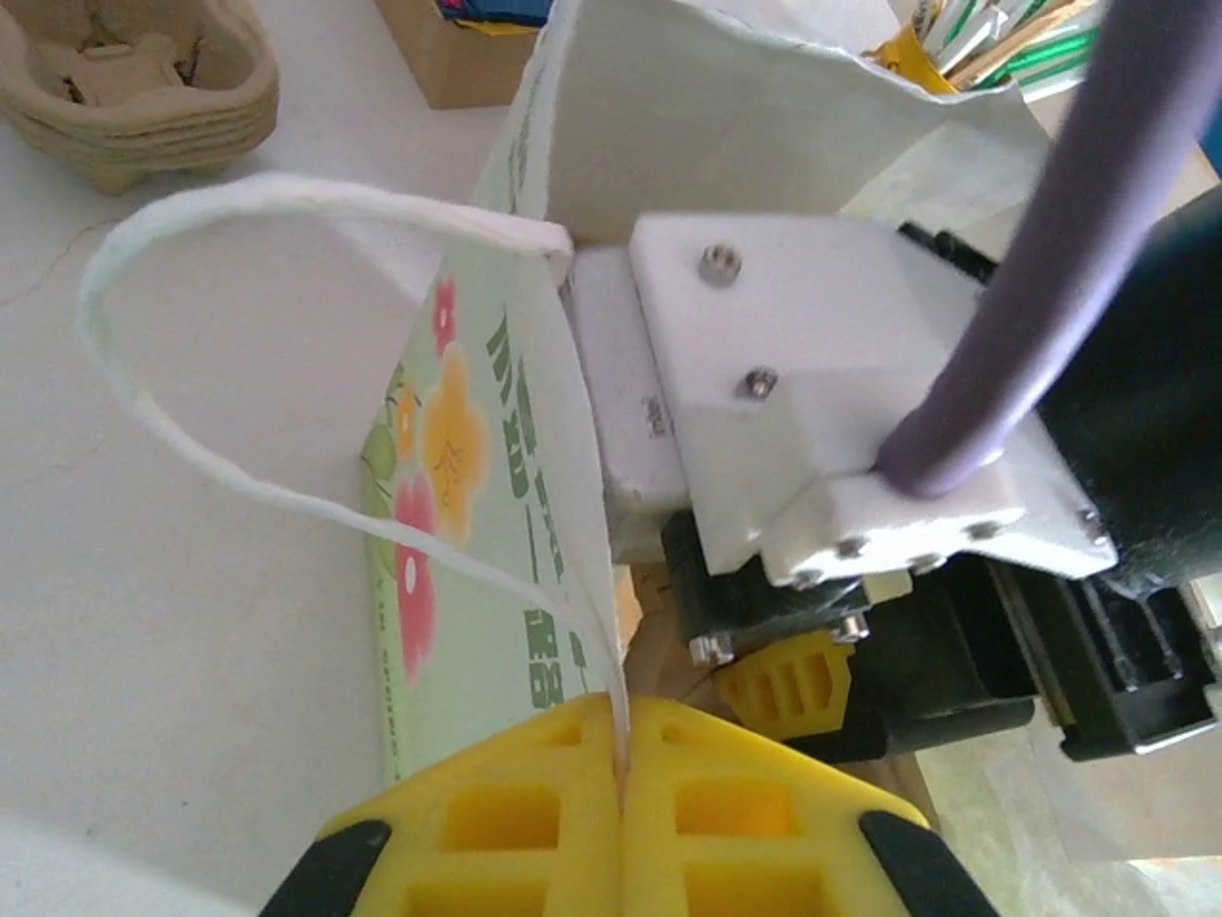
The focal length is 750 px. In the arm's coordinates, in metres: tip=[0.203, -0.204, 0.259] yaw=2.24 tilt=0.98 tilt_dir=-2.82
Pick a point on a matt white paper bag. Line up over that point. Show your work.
Matt white paper bag: at (487, 440)
Spot straight below the gripper: (345, 792)
Error right in the image ≈ -0.008 m (measured parallel to the ground, though from here the point appears right of the landing spot)
Error up in the image ≈ 0.059 m
Image right, in the arm's axes = (cos(yaw), sin(yaw)) = (cos(2.24), sin(2.24)) = (-0.620, 0.784)
Image up, in the arm's axes = (-sin(yaw), cos(yaw)) = (-0.784, -0.620)
Move = error right × image right + error up × image up = -0.008 × (-0.620, 0.784) + 0.059 × (-0.784, -0.620) = (-0.041, -0.043) m
New position = tip + move = (0.203, -0.204) + (-0.041, -0.043) = (0.162, -0.247) m
Length of the move = √((-0.041)² + (-0.043)²) = 0.059 m
Lined up to begin with (within 0.02 m)? 0.059 ≥ 0.02, so no
